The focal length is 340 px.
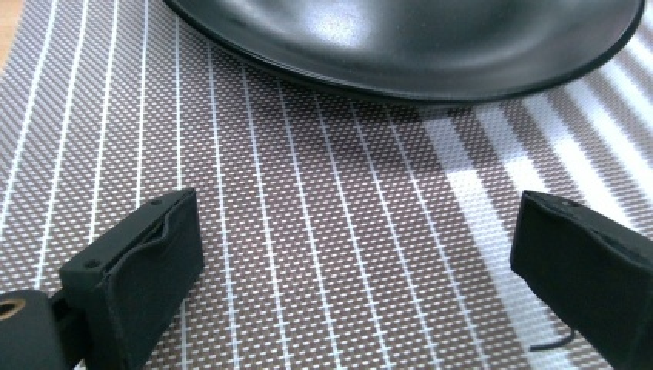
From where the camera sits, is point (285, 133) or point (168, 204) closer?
point (168, 204)

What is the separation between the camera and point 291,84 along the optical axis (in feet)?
0.433

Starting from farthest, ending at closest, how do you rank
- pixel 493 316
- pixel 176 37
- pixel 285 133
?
pixel 176 37 → pixel 285 133 → pixel 493 316

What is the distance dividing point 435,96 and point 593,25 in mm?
84

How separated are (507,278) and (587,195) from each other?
4.7 centimetres

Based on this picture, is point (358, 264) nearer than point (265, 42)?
Yes

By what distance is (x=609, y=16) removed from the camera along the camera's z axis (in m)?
0.126

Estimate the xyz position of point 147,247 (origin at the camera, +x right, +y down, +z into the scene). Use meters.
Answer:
(-0.035, 0.012, 0.064)

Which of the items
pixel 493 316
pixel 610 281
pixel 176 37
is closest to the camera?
pixel 610 281

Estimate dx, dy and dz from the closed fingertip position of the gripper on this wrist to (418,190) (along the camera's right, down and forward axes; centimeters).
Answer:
(2.2, -0.6, -0.1)

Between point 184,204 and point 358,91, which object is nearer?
point 184,204

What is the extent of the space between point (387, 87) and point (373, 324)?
0.227 feet

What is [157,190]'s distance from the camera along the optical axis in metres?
0.107

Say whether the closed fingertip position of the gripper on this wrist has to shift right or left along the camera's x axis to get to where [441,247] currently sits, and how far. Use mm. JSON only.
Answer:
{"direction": "right", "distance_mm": 26}

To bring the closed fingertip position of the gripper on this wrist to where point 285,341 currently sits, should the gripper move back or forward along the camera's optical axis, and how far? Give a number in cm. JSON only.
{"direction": "back", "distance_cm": 2.5}

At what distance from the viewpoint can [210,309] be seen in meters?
0.092

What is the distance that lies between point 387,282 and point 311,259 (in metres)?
0.023

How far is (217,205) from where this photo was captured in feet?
0.348

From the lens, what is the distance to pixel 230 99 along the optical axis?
0.416ft

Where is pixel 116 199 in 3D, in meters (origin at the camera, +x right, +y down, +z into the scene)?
(-0.066, 0.005, 0.105)

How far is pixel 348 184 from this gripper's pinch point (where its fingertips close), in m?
0.008

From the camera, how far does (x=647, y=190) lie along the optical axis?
4.67 inches

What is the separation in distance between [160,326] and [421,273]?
70 mm

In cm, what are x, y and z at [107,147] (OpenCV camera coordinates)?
(-7.5, -1.3, 11.4)

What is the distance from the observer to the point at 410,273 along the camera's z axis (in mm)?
99

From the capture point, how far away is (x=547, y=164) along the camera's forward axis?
0.121m

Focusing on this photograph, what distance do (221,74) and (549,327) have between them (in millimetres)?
140
